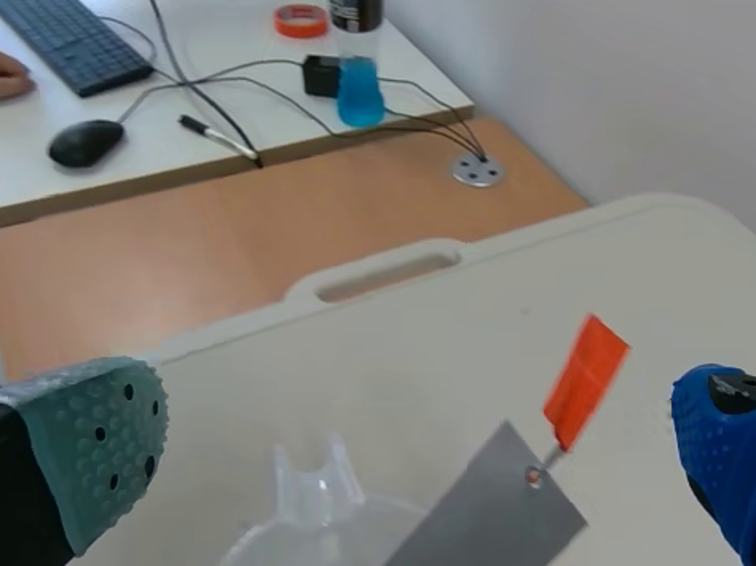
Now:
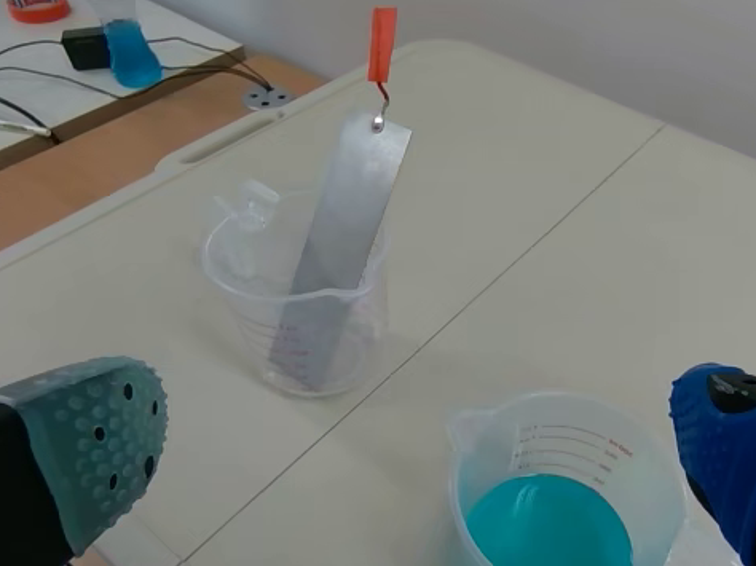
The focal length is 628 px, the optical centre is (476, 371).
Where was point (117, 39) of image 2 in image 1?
[350, 74]
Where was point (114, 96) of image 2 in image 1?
[328, 130]
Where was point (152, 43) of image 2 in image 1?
[384, 83]
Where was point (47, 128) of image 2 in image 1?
[254, 151]
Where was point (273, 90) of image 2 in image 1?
[487, 162]
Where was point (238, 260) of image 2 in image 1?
out of view
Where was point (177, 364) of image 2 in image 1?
out of view
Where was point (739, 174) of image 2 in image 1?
out of view
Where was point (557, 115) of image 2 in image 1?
out of view
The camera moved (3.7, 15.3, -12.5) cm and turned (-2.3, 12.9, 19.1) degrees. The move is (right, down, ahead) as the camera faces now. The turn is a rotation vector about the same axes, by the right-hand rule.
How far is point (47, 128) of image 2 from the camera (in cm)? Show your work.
Same point in image 1: (254, 151)
Lens distortion: too large to triangulate
Depth by eye: about 84.7 cm
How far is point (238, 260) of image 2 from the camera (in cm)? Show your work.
Same point in image 1: out of view, so can't triangulate
Depth by eye: about 33.5 cm
